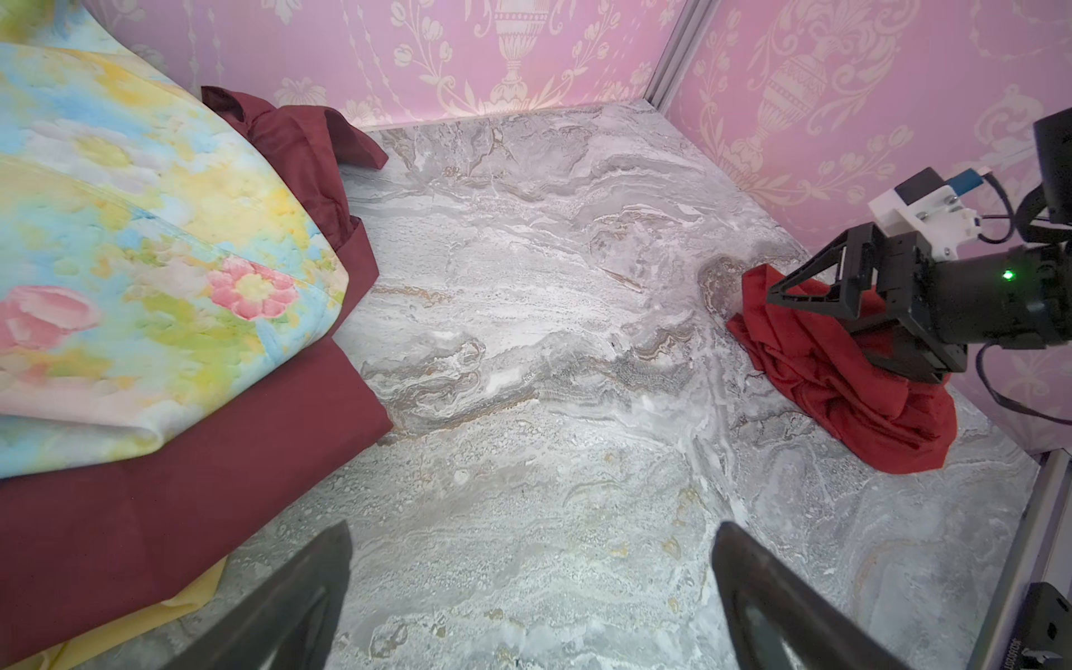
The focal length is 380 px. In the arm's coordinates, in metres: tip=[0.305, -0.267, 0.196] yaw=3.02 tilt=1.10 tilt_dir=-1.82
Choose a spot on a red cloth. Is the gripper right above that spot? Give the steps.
Red cloth: pixel (891, 417)
Where the gripper would land: (459, 589)
Gap right in the picture ≈ 0.361 m
Gap up in the picture ≈ 0.119 m
Picture right, in the arm's axes = (cos(yaw), sin(yaw)) = (cos(3.02), sin(3.02)) = (-0.993, 0.121)
Picture up, in the arm's axes = (-sin(yaw), cos(yaw)) = (-0.121, -0.993)
Move = gap right * picture right + gap up * picture up = 0.361 * (-0.993, 0.121) + 0.119 * (-0.121, -0.993) = (-0.373, -0.074) m
Goal = tip + move = (0.305, -0.267) + (-0.373, -0.074) = (-0.068, -0.341) m
Length of the move = sqrt((-0.373)^2 + (-0.074)^2) = 0.380 m
Lined up (within 0.02 m)? 0.380 >= 0.02, so no
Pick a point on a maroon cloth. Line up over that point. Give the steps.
Maroon cloth: pixel (303, 135)
Where the gripper would land: (459, 589)
Gap right in the picture ≈ -0.157 m
Gap up in the picture ≈ 0.272 m
Picture right, in the arm's axes = (cos(yaw), sin(yaw)) = (cos(3.02), sin(3.02)) = (-0.993, 0.121)
Picture up, in the arm's axes = (-sin(yaw), cos(yaw)) = (-0.121, -0.993)
Move = gap right * picture right + gap up * picture up = -0.157 * (-0.993, 0.121) + 0.272 * (-0.121, -0.993) = (0.123, -0.289) m
Goal = tip + move = (0.305, -0.267) + (0.123, -0.289) = (0.428, -0.556) m
Length of the move = sqrt(0.123^2 + (-0.289)^2) = 0.314 m
Lined up already (within 0.02 m)? 0.314 >= 0.02, so no
